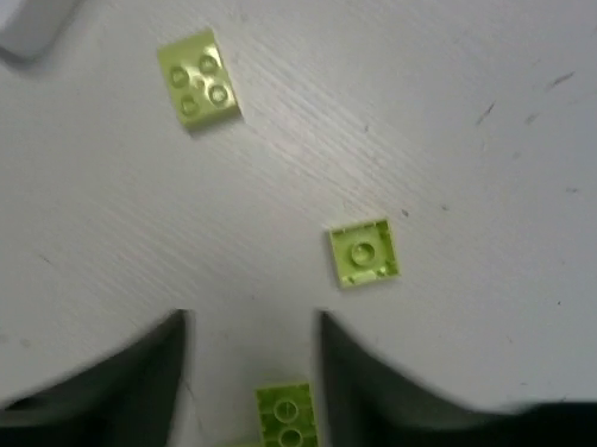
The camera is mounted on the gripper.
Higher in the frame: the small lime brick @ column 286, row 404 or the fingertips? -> the fingertips
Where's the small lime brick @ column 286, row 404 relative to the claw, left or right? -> right
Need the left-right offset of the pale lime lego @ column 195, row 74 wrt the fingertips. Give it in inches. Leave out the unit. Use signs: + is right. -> -1.3
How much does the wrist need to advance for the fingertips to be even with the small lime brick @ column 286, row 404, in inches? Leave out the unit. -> 0.8
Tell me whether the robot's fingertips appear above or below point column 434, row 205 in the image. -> below
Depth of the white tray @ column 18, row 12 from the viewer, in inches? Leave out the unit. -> 8.8
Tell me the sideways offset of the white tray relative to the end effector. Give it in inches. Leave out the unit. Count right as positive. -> -4.7
